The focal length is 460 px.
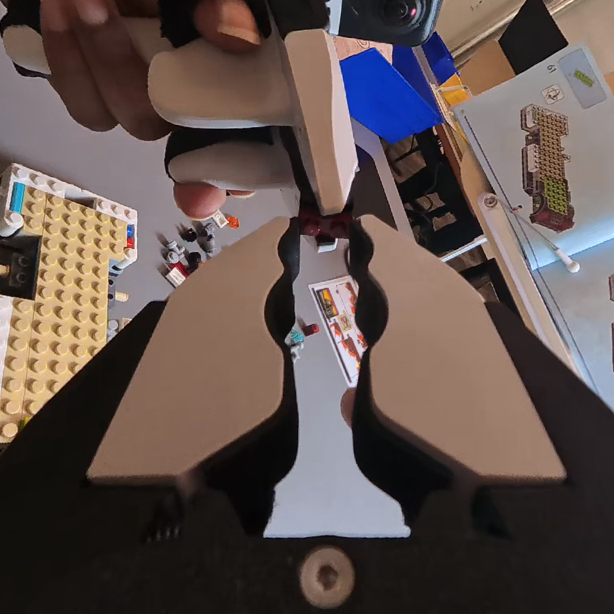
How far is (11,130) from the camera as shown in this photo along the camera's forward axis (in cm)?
23.7

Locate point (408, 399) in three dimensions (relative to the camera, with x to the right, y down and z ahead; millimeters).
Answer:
(17, 14, 76)

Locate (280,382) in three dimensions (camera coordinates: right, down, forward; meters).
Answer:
(-0.004, 0.012, 0.079)

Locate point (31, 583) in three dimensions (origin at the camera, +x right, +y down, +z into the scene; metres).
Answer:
(-0.031, 0.031, 0.058)

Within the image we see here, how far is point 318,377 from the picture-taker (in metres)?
0.376

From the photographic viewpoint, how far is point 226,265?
0.350 feet

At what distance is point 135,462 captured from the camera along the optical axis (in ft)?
0.227

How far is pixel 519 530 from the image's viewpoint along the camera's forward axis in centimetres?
6.0

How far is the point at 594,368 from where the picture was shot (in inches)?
15.26

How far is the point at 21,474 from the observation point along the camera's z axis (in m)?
0.069

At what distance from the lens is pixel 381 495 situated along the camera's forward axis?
38.7 cm

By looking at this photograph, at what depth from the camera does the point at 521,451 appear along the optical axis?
2.67 inches
